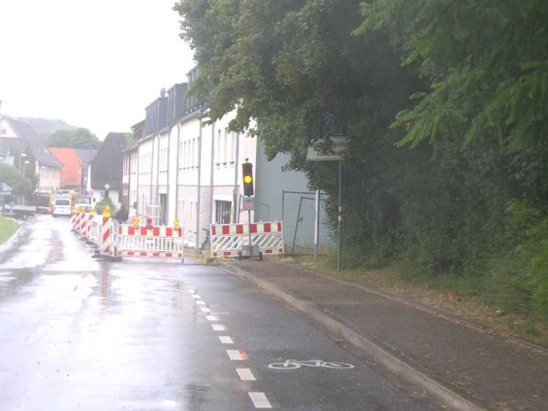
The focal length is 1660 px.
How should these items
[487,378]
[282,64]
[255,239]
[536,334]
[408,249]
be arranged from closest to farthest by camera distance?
1. [487,378]
2. [536,334]
3. [282,64]
4. [408,249]
5. [255,239]

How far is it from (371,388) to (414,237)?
18061 mm

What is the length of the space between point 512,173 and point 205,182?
181 ft

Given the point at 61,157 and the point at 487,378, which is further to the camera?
the point at 61,157

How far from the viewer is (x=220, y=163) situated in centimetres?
7067

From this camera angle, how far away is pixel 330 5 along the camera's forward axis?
79.9 ft

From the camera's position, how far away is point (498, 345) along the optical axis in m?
17.1

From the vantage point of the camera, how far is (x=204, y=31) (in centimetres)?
3886

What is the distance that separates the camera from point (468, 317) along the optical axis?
69.4 ft

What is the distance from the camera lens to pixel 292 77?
27535 mm

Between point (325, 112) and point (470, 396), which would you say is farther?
point (325, 112)

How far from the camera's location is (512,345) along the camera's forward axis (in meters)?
16.9

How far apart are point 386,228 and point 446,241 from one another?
8.72m

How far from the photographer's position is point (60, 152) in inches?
1934

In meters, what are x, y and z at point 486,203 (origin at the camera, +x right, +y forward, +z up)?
(3.24, 25.50, 0.04)

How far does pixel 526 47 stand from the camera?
15296 mm

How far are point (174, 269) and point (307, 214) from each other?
29.1 ft

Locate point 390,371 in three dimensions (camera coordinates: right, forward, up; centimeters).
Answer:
(108, 1550, -154)

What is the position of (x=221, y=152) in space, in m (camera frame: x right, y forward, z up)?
(-2.23, 70.62, 2.25)

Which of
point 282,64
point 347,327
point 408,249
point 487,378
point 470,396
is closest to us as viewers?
point 470,396

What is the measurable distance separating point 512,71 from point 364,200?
22977mm

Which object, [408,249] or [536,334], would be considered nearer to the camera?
[536,334]

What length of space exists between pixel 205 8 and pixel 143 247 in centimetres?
1294
